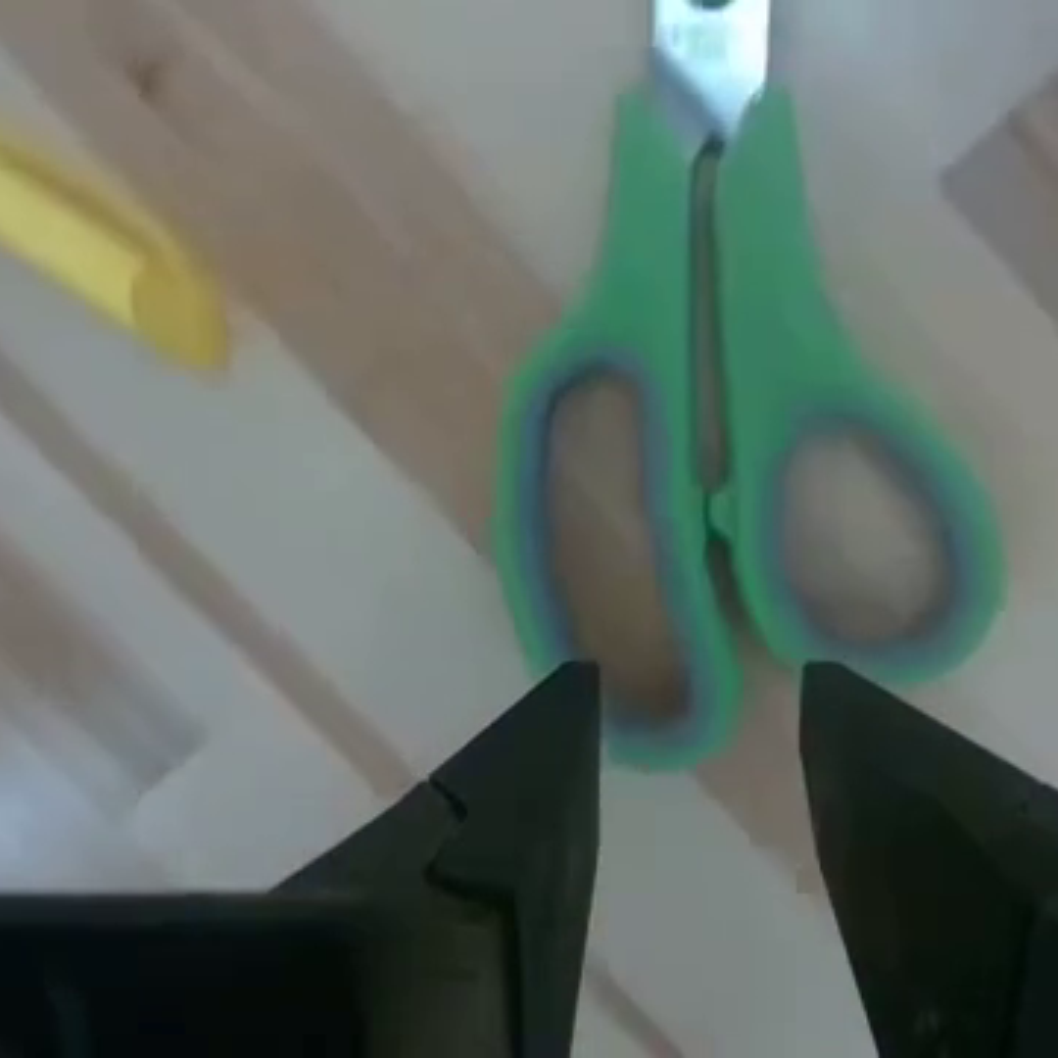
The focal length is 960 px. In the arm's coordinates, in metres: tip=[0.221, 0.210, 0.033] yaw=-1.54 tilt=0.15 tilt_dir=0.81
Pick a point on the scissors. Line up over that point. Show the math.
Scissors: pixel (709, 113)
Where the gripper would land: (704, 579)
Gap right in the picture ≈ -0.001 m
Gap up in the picture ≈ 0.069 m
Picture right, in the arm's axes = (cos(yaw), sin(yaw)) = (cos(-1.54), sin(-1.54)) = (0.031, -1.000)
Picture up, in the arm's axes = (-sin(yaw), cos(yaw)) = (1.000, 0.031)
Move = gap right × picture right + gap up × picture up = -0.001 × (0.031, -1.000) + 0.069 × (1.000, 0.031) = (0.069, 0.003) m
Goal = tip + move = (0.221, 0.210) + (0.069, 0.003) = (0.290, 0.213) m
Distance to move = √(0.069² + 0.003²) = 0.069 m
Lined up already (within 0.02 m)? 0.069 ≥ 0.02, so no
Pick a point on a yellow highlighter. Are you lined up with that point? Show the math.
Yellow highlighter: pixel (69, 224)
Where the gripper would land: (704, 579)
Gap right in the picture ≈ -0.097 m
Gap up in the picture ≈ 0.054 m
Picture right, in the arm's axes = (cos(yaw), sin(yaw)) = (cos(-1.54), sin(-1.54)) = (0.031, -1.000)
Picture up, in the arm's axes = (-sin(yaw), cos(yaw)) = (1.000, 0.031)
Move = gap right × picture right + gap up × picture up = -0.097 × (0.031, -1.000) + 0.054 × (1.000, 0.031) = (0.051, 0.099) m
Goal = tip + move = (0.221, 0.210) + (0.051, 0.099) = (0.272, 0.309) m
Distance to move = √(0.051² + 0.099²) = 0.111 m
Lined up (within 0.02 m)? 0.111 ≥ 0.02, so no
